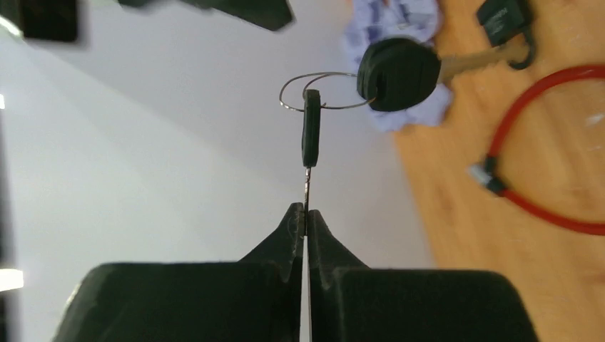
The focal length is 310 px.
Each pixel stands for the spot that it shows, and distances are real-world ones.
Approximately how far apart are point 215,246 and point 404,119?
0.504 meters

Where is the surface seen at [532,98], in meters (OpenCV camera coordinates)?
(0.250, -0.084, 0.339)

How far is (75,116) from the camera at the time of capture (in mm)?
761

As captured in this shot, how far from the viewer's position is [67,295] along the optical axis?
68.6cm

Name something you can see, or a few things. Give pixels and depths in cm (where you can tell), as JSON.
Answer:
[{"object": "wire ring", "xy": [321, 93]}, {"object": "black-headed key", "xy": [312, 136], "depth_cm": 11.5}]

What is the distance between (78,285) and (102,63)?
550mm

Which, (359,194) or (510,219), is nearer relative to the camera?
(510,219)

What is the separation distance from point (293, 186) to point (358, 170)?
0.541ft

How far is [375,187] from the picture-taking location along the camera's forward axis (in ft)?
2.482

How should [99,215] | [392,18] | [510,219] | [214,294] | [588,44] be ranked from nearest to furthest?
[214,294] < [588,44] < [510,219] < [392,18] < [99,215]

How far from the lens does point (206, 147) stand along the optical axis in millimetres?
760

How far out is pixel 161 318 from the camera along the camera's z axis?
31 millimetres

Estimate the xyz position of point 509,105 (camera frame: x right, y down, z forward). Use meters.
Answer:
(0.254, -0.087, 0.383)

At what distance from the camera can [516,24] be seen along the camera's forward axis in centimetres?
31.9

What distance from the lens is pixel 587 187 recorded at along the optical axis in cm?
31.1

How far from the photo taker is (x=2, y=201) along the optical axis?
72.1cm

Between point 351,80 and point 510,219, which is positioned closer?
point 510,219

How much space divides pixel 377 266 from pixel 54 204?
2.555 feet
